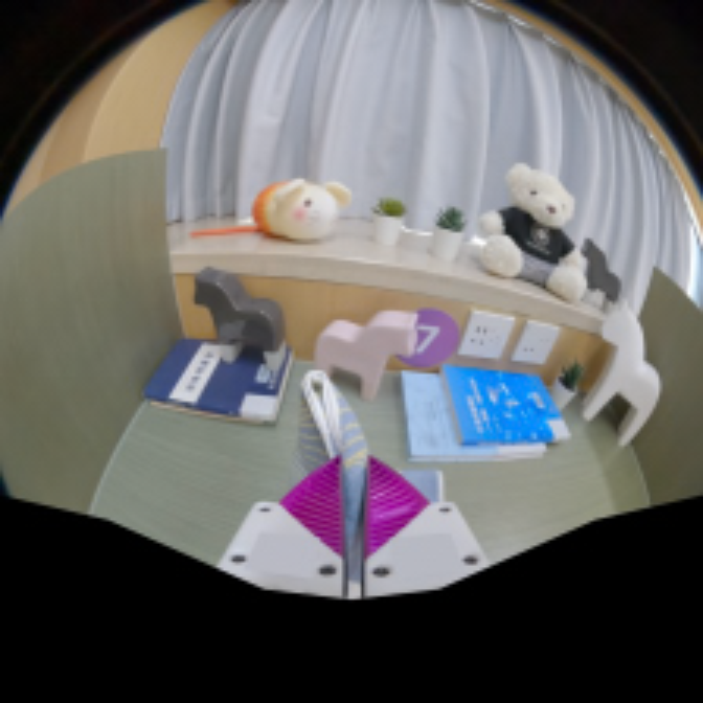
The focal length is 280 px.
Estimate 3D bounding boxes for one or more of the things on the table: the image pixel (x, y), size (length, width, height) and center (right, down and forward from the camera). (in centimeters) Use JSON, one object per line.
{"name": "light blue book", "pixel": [428, 409], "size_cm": [23.9, 16.8, 1.8], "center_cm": [19.9, 10.8, 41.2]}

